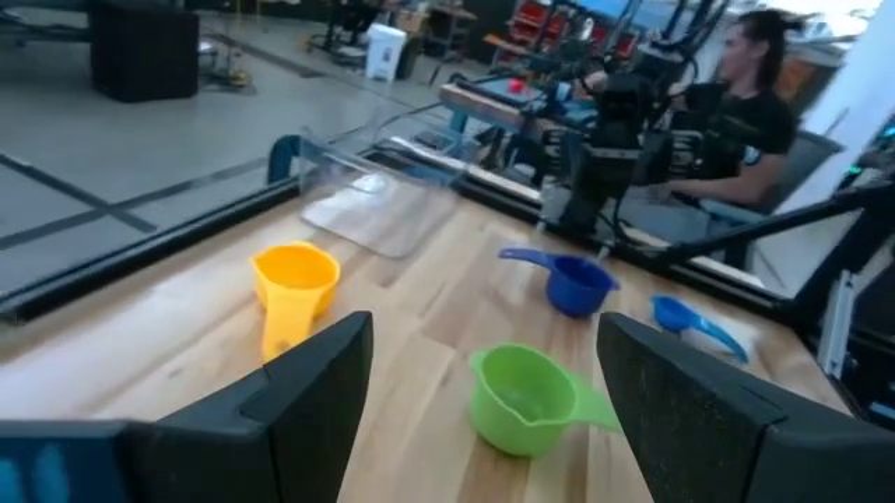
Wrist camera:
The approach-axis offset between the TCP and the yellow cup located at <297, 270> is 29.4 cm.
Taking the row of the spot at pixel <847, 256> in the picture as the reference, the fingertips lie below it.
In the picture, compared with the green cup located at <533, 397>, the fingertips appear higher.
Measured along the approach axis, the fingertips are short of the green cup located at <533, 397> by 21.9 cm.
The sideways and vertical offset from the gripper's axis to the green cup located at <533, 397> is 5.9 cm to the right and 18.6 cm down.
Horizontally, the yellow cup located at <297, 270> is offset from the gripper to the left.
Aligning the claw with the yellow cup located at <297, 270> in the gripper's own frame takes 15.4 cm to the left and 10.2 cm down.
